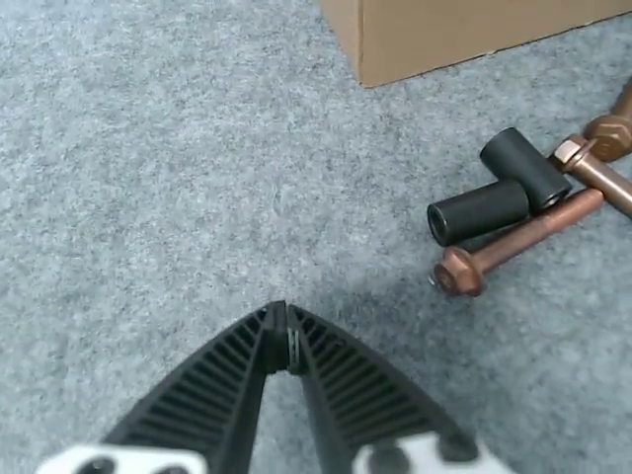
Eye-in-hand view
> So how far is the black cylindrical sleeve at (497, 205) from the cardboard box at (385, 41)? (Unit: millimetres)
90
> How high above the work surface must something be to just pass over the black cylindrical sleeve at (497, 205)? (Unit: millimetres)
18
